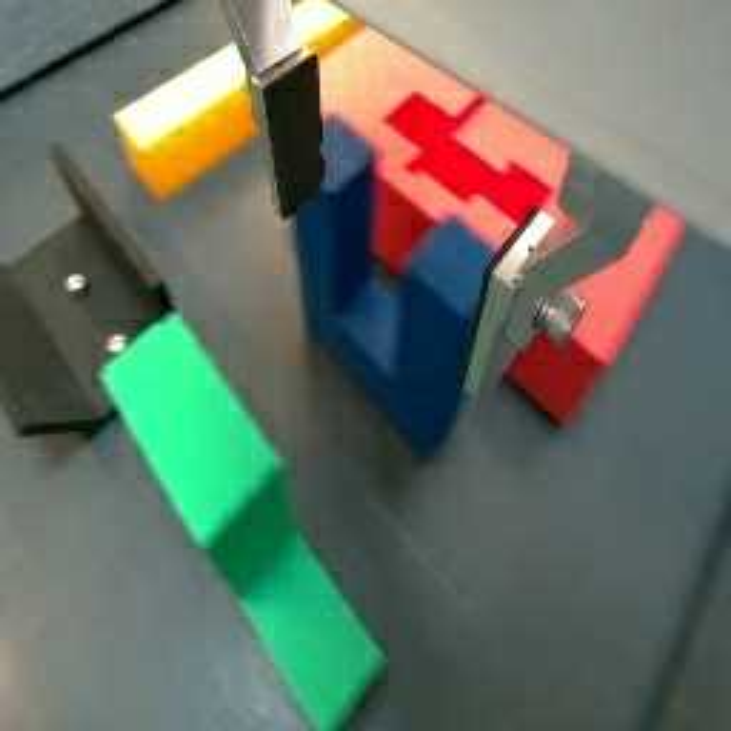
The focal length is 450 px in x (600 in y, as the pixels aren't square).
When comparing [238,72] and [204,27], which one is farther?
[204,27]

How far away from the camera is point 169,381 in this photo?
0.488 feet

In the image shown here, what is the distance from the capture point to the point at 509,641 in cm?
21.0

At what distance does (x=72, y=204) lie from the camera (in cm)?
32.0

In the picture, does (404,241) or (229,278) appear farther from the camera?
(229,278)

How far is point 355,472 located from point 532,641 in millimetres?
106

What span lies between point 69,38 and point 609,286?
45.3 cm

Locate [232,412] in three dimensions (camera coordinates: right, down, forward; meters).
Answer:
(-0.040, 0.012, 0.145)

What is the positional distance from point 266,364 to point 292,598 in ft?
0.397

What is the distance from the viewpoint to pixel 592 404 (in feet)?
0.859

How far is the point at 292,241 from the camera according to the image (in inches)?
12.16

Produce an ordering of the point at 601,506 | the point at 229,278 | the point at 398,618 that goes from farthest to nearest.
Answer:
the point at 229,278 > the point at 601,506 > the point at 398,618

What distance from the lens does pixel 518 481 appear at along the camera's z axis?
0.793 ft

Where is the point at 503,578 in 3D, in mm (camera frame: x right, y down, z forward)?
(73, 80, 221)

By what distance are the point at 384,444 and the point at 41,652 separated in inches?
7.09

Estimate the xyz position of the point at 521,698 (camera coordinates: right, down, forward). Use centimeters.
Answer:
(7.4, 11.3, 20.0)

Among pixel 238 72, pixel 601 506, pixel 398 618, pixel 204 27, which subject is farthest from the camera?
pixel 204 27

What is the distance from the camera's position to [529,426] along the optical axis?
0.255 meters

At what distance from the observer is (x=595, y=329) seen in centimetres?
21.6

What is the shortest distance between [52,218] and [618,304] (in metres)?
0.364

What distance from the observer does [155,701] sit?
19.7cm

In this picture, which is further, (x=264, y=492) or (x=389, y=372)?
(x=389, y=372)

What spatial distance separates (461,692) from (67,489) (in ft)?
0.702
